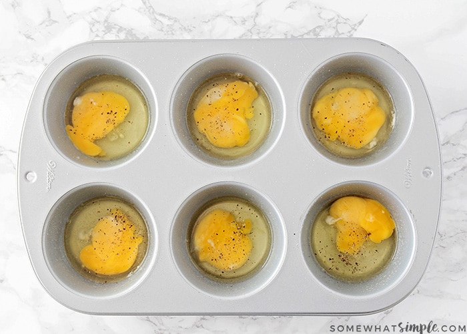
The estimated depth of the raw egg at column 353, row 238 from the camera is 606 mm.
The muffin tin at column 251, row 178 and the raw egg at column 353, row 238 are 101 mm apart.
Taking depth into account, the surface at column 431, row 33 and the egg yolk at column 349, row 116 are 112 mm apart.
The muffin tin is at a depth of 578 mm.
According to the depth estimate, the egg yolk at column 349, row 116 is 607 mm from the camera.
